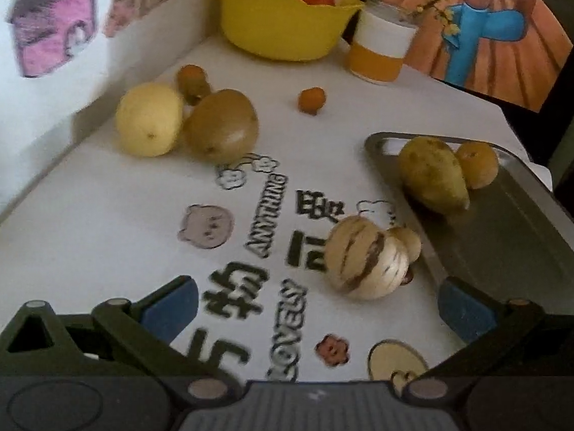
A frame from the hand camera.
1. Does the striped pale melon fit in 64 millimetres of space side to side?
yes
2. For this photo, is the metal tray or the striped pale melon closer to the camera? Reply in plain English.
the striped pale melon
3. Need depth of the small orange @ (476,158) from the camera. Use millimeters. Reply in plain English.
326 millimetres from the camera.
